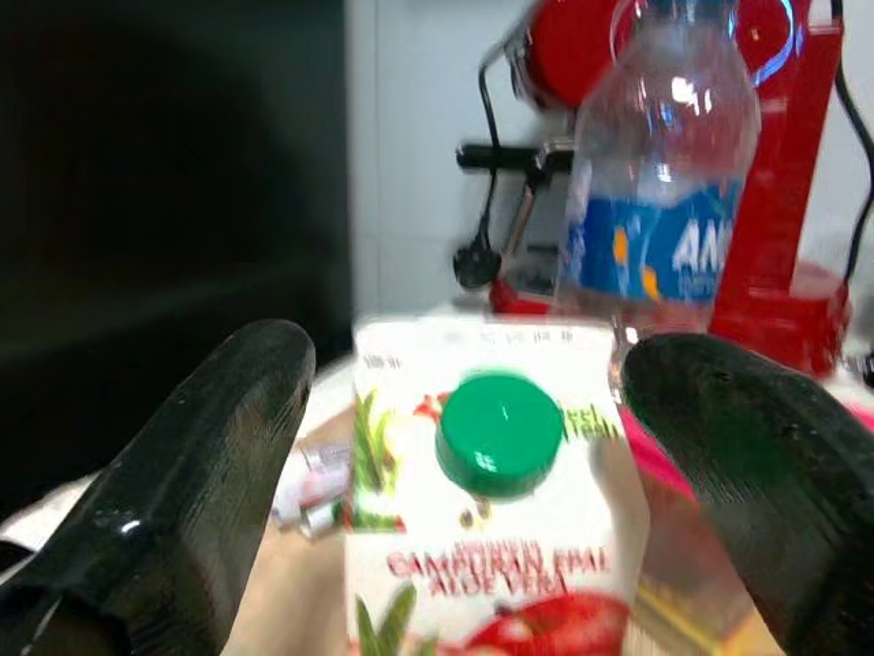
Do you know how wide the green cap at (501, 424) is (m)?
0.024 m
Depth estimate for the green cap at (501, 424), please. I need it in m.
0.116 m
